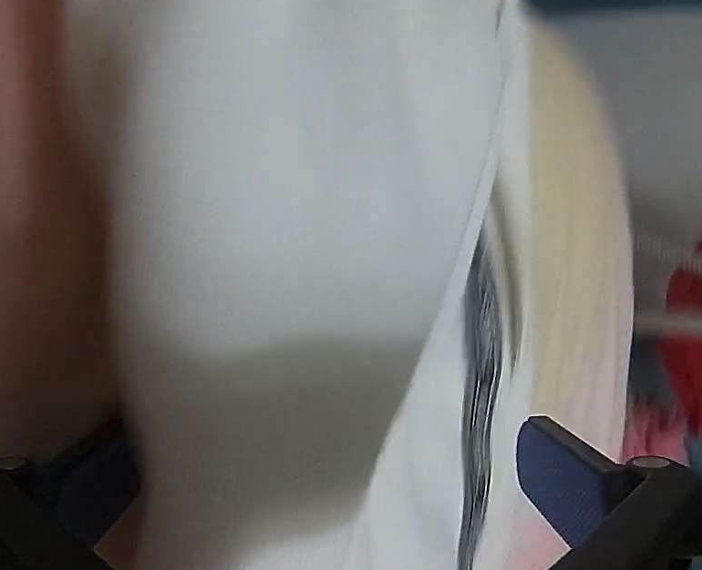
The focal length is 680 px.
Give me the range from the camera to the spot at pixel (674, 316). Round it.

110 centimetres

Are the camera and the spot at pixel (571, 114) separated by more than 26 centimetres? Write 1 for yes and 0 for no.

1

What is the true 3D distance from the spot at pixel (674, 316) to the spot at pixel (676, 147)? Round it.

65 centimetres

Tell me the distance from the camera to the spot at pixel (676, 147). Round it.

155 centimetres

